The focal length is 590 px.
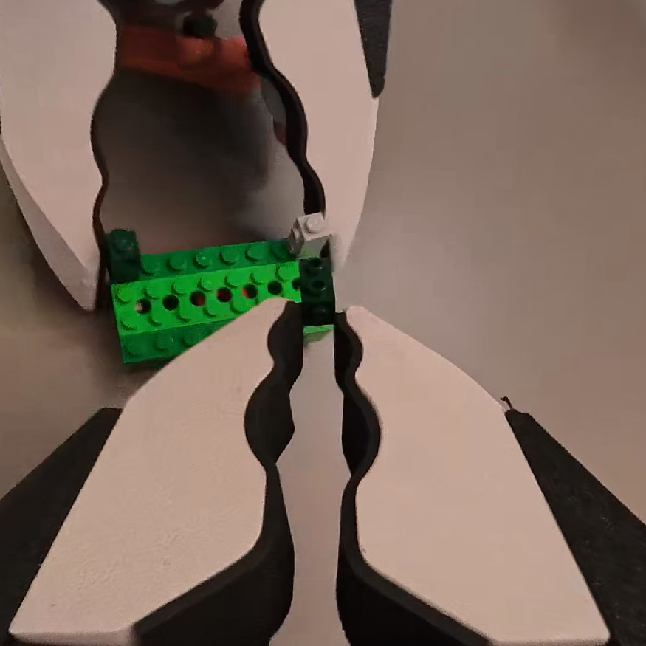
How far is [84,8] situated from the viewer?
0.465ft

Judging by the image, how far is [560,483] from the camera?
3.20 inches

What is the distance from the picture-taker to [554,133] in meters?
0.28

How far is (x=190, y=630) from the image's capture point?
0.06 metres

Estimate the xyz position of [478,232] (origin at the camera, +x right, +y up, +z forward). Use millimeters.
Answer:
(65, 37, 250)

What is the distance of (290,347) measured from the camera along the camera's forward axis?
0.384 feet

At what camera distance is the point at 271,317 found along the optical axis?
4.64 inches

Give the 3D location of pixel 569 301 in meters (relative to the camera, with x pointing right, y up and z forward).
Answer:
(0.104, 0.008, 0.253)

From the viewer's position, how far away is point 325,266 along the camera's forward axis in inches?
5.70

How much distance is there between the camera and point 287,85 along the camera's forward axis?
0.16 m

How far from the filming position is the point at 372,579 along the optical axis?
0.07 m
